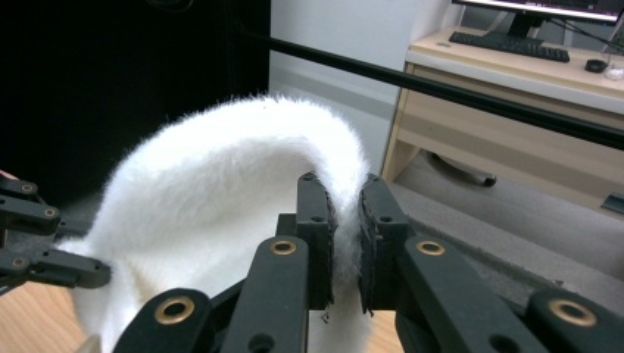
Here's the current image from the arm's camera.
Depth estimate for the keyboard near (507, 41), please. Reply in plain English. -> In this image, the depth of the keyboard near (507, 41) is roughly 1283 mm.
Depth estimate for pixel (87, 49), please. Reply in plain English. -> In this image, the depth of pixel (87, 49) is roughly 1129 mm.
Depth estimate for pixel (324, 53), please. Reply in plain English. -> In this image, the depth of pixel (324, 53) is roughly 1120 mm.
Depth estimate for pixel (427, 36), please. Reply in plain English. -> In this image, the depth of pixel (427, 36) is roughly 1331 mm.
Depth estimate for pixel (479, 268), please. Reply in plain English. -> In this image, the depth of pixel (479, 268) is roughly 1293 mm.
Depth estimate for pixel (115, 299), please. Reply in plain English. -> In this image, the depth of pixel (115, 299) is roughly 196 mm.
